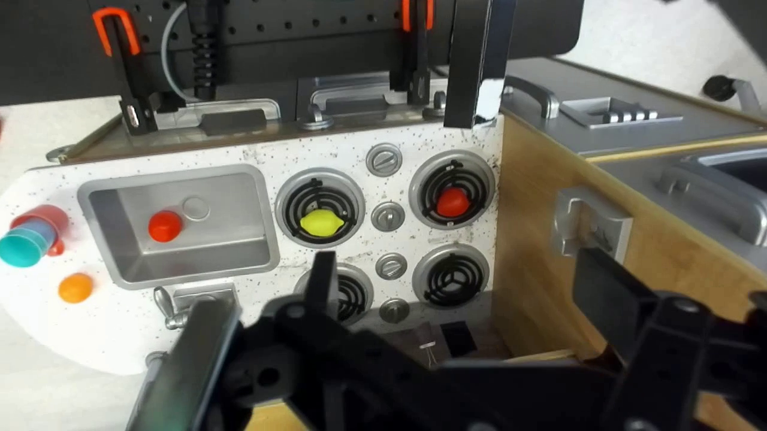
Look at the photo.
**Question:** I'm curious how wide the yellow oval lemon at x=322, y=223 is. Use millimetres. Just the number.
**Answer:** 48

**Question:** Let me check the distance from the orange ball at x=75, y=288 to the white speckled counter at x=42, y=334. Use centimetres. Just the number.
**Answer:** 13.7

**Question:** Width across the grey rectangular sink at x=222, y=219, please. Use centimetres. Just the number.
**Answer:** 25.5

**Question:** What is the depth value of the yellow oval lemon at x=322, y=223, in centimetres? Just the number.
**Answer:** 63.0

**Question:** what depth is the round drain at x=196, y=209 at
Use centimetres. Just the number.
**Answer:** 70.7

